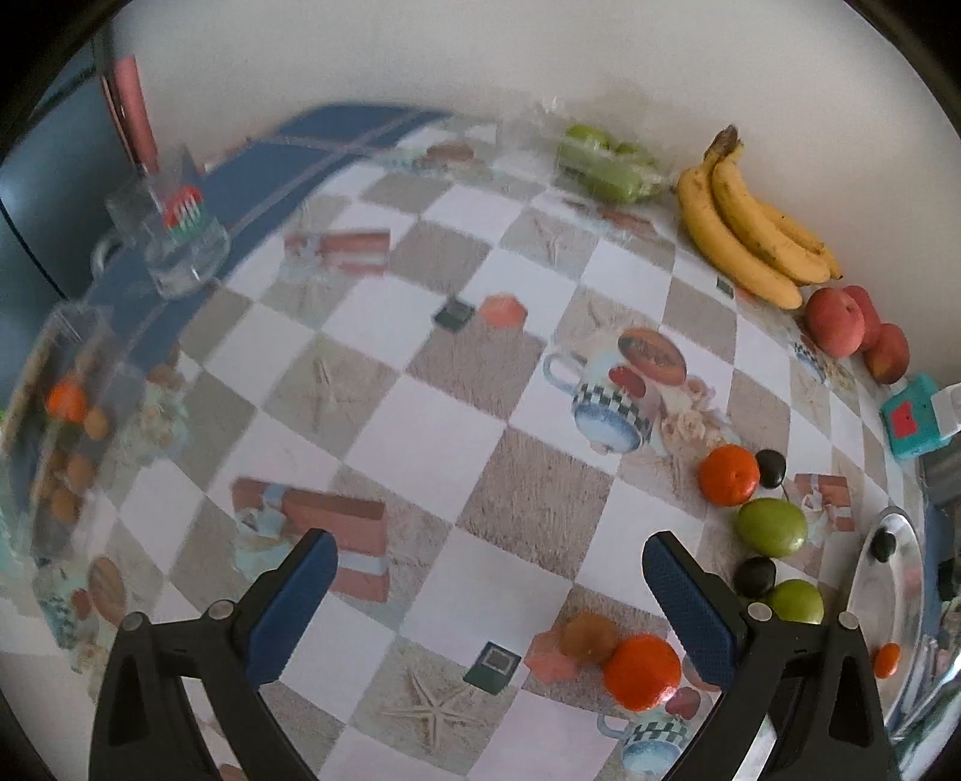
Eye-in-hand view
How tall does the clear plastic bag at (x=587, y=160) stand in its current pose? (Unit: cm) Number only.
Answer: 5.3
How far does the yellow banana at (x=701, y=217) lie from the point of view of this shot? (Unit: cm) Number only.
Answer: 25.7
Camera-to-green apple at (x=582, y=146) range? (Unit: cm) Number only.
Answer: 24.9
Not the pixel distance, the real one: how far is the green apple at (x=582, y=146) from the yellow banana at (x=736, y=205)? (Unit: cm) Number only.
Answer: 15.0
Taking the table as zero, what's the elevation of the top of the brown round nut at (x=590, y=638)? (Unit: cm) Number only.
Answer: 2.0
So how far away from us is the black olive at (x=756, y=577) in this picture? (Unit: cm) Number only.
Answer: 15.9
